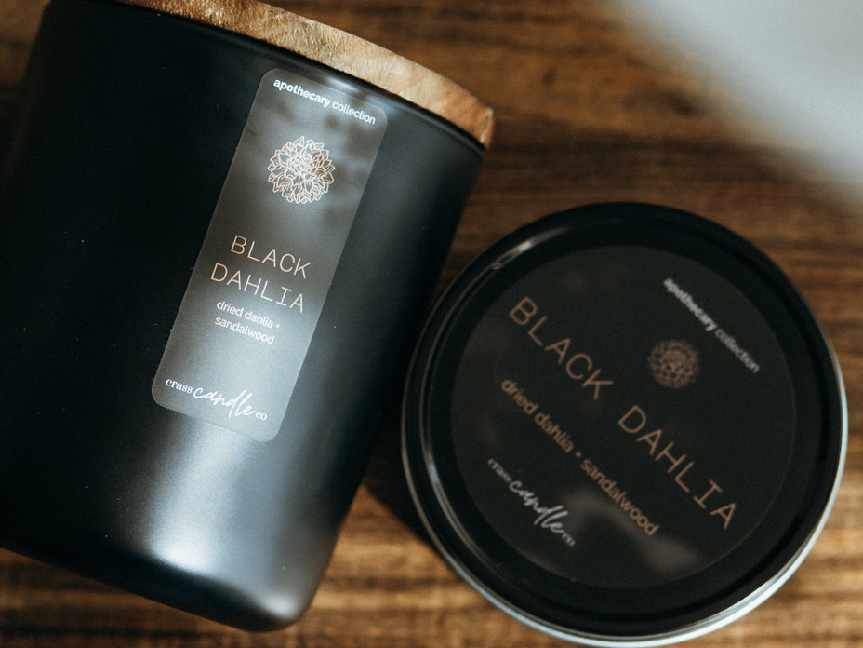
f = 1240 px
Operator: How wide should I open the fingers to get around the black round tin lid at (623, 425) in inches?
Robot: 3.3in
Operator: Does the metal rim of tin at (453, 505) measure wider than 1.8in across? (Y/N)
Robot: Y
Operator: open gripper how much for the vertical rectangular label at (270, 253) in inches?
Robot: 0.9in
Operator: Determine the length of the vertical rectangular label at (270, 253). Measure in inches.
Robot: 2.4in
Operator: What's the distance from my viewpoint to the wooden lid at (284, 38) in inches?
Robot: 8.1in
